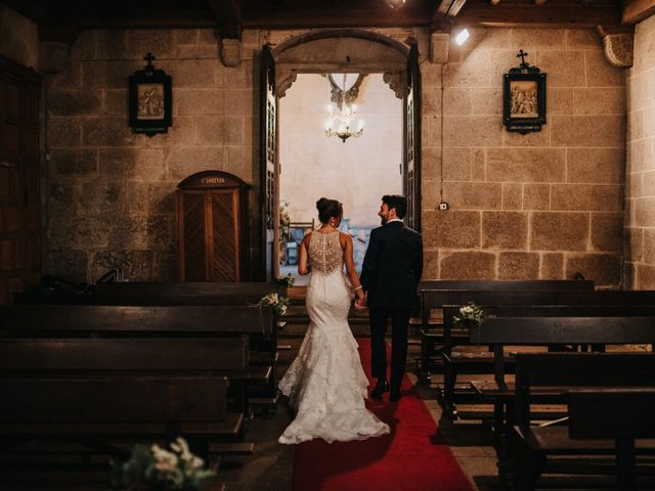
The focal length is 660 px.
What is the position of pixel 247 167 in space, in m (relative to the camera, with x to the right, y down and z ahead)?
(-1.08, -1.05, 8.86)

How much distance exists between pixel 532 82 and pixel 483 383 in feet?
18.2

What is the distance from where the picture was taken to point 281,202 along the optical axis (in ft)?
56.5

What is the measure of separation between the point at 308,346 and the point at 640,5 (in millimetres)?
6014

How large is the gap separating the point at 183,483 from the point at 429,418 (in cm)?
340

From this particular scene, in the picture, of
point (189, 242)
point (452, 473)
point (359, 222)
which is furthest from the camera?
point (359, 222)

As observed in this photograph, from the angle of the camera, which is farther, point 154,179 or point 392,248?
point 154,179

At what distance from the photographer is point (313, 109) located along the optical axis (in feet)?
59.1

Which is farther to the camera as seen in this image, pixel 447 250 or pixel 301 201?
pixel 301 201

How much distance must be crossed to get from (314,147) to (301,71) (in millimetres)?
8494

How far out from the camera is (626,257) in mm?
8672

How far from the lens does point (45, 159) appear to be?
884 centimetres

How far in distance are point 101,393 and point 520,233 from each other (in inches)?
280

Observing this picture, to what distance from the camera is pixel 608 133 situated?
8.72m

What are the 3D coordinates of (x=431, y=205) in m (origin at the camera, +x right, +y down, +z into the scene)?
(1.39, -0.54, 8.83)

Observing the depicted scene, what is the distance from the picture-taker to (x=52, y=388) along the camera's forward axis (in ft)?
8.65

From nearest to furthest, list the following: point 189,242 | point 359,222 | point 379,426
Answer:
1. point 379,426
2. point 189,242
3. point 359,222

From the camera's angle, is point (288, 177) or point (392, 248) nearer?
point (392, 248)

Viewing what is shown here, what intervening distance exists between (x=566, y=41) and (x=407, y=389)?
214 inches

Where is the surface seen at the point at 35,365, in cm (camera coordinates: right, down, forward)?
(-154, 63, 348)

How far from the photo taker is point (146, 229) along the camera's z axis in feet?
29.1

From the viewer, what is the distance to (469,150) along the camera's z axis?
8.80 m

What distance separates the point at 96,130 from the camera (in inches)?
348
